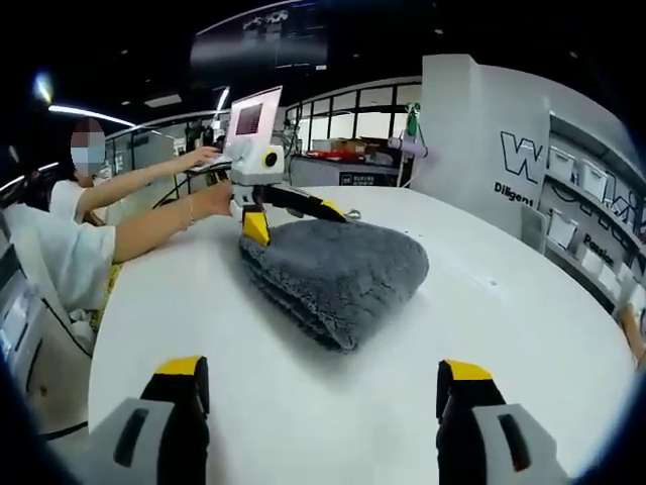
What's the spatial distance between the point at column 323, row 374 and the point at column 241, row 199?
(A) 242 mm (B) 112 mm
(A)
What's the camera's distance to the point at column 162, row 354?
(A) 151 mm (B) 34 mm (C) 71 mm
(A)
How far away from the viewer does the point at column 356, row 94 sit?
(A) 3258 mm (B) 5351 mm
(A)
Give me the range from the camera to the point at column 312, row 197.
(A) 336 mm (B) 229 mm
(A)
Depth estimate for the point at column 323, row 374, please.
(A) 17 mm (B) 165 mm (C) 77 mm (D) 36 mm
(B)
